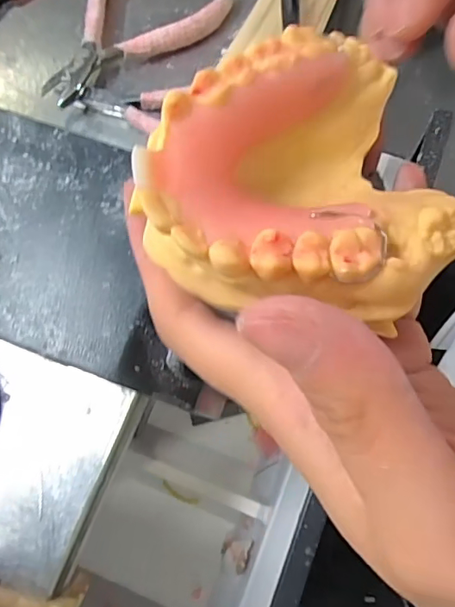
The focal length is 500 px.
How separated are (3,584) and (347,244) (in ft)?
0.745

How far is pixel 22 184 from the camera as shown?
19.3cm

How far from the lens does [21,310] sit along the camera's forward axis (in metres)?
0.181

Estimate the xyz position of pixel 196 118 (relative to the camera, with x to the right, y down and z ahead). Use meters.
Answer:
(-0.007, -0.042, 0.112)

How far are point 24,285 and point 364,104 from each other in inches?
5.09

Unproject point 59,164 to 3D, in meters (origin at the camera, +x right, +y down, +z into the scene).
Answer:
(-0.063, -0.054, 0.194)

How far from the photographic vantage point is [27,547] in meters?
0.242

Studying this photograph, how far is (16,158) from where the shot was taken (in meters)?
0.196

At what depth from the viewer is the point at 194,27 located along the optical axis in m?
0.293

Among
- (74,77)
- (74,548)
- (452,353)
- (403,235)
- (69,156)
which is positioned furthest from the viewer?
(452,353)

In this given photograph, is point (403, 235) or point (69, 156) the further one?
point (69, 156)

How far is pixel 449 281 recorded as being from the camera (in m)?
0.440

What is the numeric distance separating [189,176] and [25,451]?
0.640ft

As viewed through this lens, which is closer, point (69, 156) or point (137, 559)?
point (69, 156)

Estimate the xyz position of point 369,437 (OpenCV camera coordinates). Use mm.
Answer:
(25, 23, 89)

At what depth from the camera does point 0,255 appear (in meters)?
0.186

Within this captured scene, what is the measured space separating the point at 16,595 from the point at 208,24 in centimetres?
31.2

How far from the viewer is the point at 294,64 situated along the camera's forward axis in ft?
0.373

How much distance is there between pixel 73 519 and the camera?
0.811ft

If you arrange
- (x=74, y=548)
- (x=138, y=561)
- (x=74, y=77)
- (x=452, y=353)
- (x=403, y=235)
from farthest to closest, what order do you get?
(x=138, y=561)
(x=452, y=353)
(x=74, y=77)
(x=74, y=548)
(x=403, y=235)

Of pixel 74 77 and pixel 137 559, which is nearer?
pixel 74 77

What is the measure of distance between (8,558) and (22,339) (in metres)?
0.123

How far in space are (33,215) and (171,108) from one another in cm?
10.0
